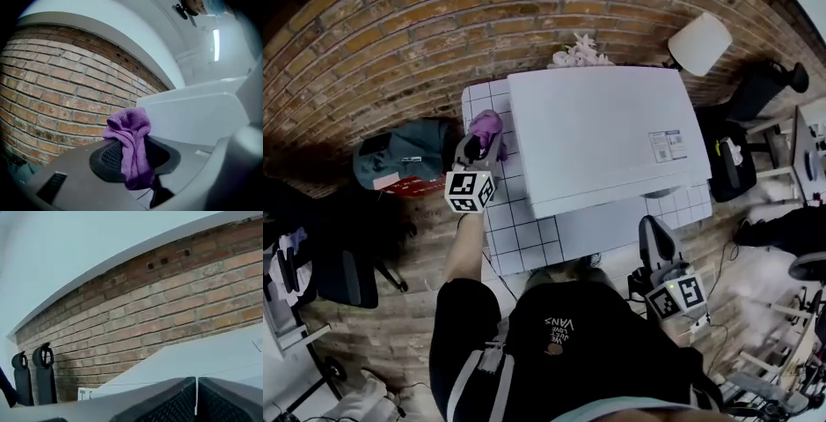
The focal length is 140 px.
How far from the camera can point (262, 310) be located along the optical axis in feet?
1.350

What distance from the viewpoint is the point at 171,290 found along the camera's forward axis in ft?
2.127

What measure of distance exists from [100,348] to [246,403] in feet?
3.080

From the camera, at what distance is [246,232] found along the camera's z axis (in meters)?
0.424

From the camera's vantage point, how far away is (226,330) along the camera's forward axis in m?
0.506

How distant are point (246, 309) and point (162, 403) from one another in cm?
58.2

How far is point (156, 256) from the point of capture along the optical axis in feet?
2.252

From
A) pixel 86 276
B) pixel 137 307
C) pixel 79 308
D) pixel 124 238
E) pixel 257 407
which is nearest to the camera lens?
pixel 257 407

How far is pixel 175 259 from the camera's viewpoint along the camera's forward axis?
62.8 cm

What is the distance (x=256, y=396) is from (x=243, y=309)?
1.824ft

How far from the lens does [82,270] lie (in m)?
0.799

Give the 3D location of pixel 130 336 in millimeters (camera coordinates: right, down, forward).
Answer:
(-4, 103, 796)

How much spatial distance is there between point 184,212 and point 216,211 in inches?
4.86

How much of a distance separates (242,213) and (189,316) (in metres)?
0.491

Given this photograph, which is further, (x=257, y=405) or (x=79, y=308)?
(x=79, y=308)

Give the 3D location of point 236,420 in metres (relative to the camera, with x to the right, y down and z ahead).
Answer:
(0.048, 0.057, 0.053)

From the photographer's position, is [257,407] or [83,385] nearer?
[257,407]

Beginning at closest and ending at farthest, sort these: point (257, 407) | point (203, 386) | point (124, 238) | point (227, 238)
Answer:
point (257, 407) < point (203, 386) < point (227, 238) < point (124, 238)

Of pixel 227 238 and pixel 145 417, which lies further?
pixel 227 238

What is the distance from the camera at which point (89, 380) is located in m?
1.045

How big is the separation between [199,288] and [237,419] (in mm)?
596

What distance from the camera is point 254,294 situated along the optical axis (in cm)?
42.8

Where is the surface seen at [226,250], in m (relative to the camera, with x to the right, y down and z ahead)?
(0.378, -0.292, 0.486)
